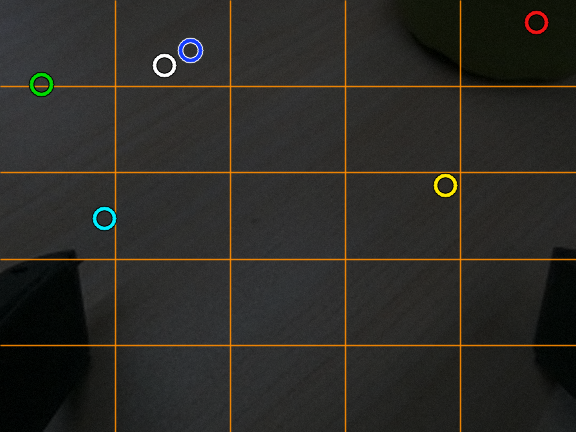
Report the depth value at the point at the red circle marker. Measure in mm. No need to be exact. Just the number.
112

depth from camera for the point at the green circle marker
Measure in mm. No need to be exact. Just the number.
129

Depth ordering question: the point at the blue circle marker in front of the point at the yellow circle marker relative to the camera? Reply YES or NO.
NO

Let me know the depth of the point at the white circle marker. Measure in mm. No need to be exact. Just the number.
135

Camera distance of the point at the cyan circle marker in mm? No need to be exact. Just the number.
110

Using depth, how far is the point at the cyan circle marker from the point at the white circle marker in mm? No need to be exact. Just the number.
51

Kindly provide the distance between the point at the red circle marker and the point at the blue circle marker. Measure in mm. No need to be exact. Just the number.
91

